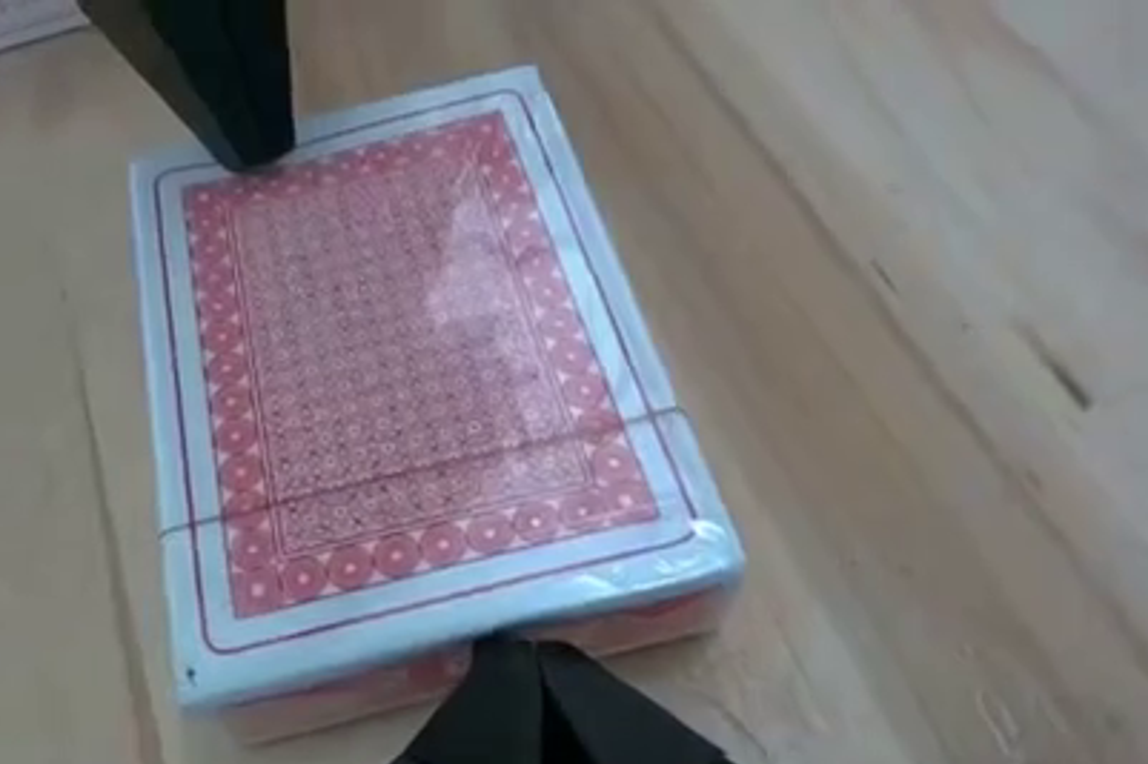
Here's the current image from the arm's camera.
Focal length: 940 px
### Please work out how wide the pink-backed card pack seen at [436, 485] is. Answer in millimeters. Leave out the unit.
64

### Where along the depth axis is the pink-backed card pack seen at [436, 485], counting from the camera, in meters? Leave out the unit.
0.113

